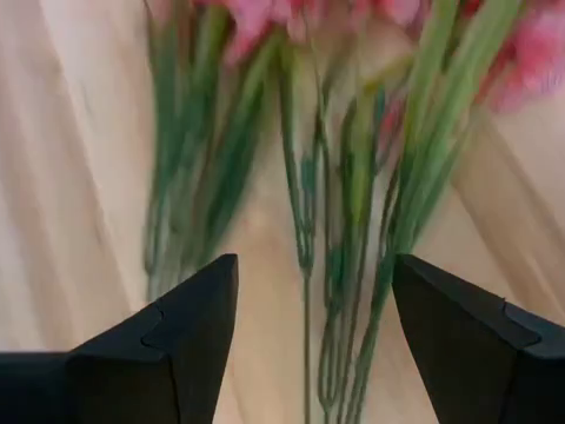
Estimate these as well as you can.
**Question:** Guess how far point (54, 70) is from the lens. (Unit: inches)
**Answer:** 9.9 inches

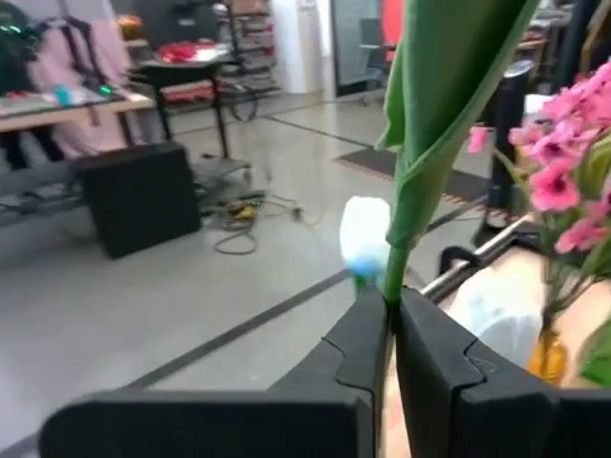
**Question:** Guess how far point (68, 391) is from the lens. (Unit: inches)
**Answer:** 67.5 inches

